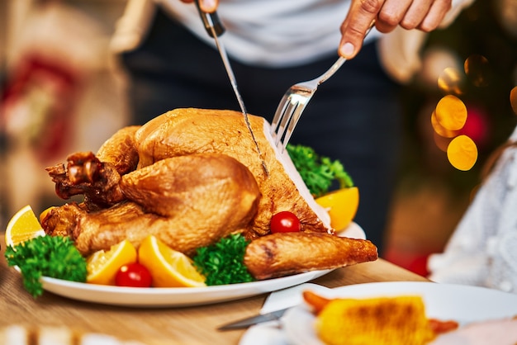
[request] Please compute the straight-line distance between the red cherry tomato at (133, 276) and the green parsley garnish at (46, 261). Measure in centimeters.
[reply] That's roughly 8 centimeters.
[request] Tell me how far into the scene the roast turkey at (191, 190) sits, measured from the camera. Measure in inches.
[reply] Around 34 inches.
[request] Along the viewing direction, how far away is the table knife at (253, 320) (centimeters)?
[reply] It's 82 centimeters away.
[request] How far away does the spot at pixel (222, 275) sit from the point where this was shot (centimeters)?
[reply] I'd say 87 centimeters.
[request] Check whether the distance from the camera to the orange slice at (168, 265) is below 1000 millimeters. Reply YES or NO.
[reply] YES
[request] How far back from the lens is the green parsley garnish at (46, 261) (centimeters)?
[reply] Maybe 85 centimeters.
